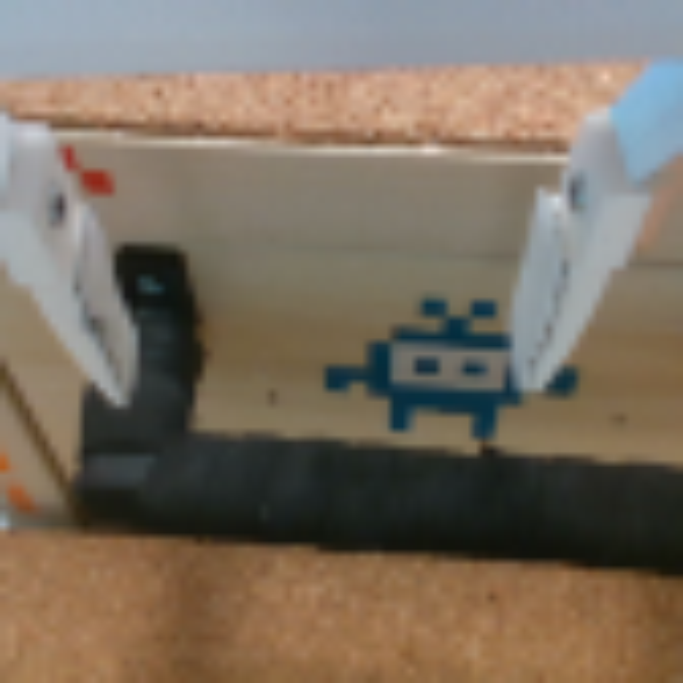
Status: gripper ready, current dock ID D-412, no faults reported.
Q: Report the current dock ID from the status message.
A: D-412
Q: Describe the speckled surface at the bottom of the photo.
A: Brown and cork-like.
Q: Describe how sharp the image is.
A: Blurry and low-resolution.
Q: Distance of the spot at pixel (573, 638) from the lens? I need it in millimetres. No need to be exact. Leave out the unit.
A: 356
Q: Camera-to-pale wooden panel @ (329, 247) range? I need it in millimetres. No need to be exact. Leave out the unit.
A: 256
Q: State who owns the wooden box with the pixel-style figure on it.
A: Can't tell from the photo.
